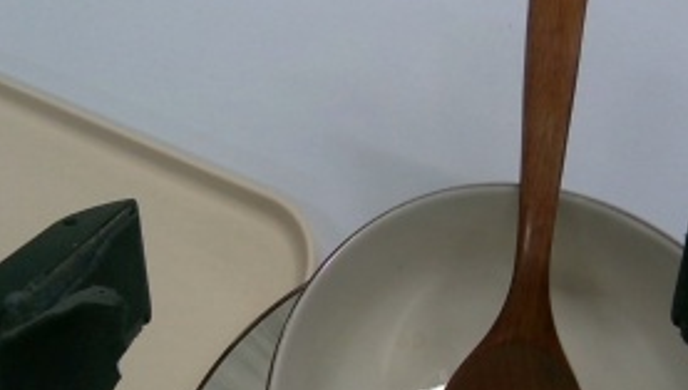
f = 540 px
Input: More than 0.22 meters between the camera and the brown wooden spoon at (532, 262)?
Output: no
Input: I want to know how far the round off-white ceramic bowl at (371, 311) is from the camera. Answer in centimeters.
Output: 15.3 centimeters
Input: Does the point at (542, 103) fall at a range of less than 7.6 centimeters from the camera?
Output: no
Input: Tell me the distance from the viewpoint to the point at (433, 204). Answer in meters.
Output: 0.145 meters
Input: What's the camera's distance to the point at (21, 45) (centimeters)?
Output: 30.9 centimeters
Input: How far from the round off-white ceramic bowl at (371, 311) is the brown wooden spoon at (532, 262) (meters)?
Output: 0.046 meters
